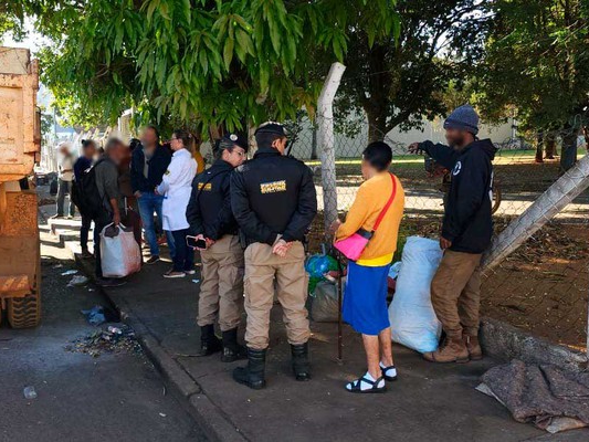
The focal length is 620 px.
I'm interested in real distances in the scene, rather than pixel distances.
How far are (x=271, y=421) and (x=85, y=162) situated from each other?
6289 mm

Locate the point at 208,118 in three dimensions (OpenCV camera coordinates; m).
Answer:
(-0.77, -0.92, 5.55)

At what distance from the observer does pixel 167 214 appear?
7.40 meters

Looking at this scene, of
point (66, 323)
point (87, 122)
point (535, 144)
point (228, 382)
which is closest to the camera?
point (228, 382)

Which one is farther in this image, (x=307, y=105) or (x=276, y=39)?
(x=307, y=105)

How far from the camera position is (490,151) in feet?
14.5

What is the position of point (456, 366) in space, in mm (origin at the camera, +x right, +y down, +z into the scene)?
(1218, 1090, 4603)

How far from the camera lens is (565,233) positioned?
946 centimetres

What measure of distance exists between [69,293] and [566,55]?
1040cm

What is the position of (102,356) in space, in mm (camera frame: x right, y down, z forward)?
(-1647, 1160, 5327)

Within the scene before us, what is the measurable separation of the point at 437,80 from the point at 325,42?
10320mm

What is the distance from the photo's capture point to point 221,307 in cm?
478

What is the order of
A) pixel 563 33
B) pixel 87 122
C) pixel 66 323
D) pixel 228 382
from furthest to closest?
pixel 87 122 > pixel 563 33 > pixel 66 323 > pixel 228 382

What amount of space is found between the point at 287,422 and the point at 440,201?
12.4 m

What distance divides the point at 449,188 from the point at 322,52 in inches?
110

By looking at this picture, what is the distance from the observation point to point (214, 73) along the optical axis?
15.3ft

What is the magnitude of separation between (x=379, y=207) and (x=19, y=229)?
3250 mm

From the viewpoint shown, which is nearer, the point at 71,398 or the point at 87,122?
the point at 71,398

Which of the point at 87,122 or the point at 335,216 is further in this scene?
the point at 87,122

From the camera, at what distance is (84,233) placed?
880cm

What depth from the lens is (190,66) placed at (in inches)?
185

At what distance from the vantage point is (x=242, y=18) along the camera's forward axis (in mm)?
4619

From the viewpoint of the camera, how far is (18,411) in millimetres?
4167
